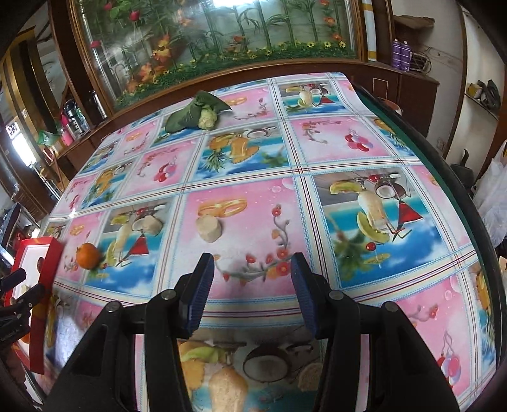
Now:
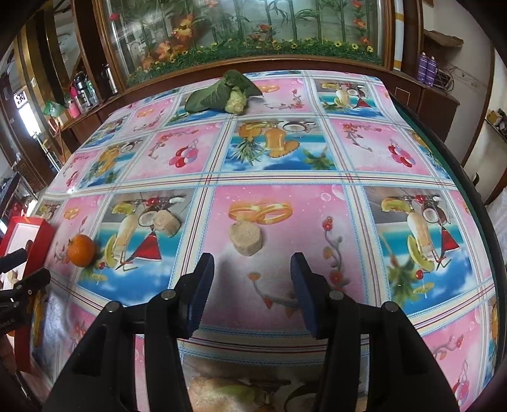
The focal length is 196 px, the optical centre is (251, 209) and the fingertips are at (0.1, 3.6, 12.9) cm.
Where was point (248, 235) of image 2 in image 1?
[207, 225]
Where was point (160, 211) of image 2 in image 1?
[147, 217]
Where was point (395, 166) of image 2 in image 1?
[350, 153]
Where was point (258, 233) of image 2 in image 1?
[215, 223]
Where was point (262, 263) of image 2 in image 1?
[221, 246]
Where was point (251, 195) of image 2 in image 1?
[215, 195]
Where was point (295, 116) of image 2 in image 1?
[259, 123]
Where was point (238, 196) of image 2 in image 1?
[205, 198]
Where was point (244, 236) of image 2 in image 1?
[204, 226]
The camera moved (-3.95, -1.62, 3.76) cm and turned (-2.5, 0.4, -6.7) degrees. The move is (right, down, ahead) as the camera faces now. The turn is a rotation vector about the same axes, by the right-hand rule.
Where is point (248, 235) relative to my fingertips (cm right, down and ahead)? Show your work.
In image 1: (207, 225)
Lens distortion: small
Without the rotation = (207, 225) rotated by (2.5, -0.4, 6.7) degrees = (205, 211)
Parallax in x = 205 − 248 = -43 px
Pixels from centre = 205 − 251 = -46 px
Depth = (focal length × move right − pixels from centre × move ahead) ÷ parallax = (196 × (-3.95) − (-46) × 3.76) ÷ (-43) = (-774.2 − (-172.96)) ÷ (-43) = -601.24 ÷ (-43) = 14.0 cm
Right of the camera = (x − centre x) × depth ÷ focal length = (248 − 251) × 14.0 ÷ 196 = -0.2 cm
Down from the camera = (y − centre y) × depth ÷ focal length = (235 − 209) × 14.0 ÷ 196 = 1.9 cm
From the fingertips = (right, down, depth) − fingertips = (-0.2, 1.9, 14.0) − (0.1, 3.6, 12.9) = (-0.3, -1.7, 1.1) cm
Would the fingertips close on that exact spot? maybe
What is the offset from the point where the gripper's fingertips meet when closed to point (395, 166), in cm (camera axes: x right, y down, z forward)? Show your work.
In image 1: (350, 153)
Lens distortion: too large to triangulate
Depth ≈ 18.6 cm
Right of the camera ≈ 17.6 cm
Down from the camera ≈ -5.2 cm
From the fingertips = (right, down, depth) − fingertips = (17.6, -5.2, 18.6) − (0.1, 3.6, 12.9) = (17.5, -8.8, 5.7) cm
Would the fingertips close on that exact spot? no
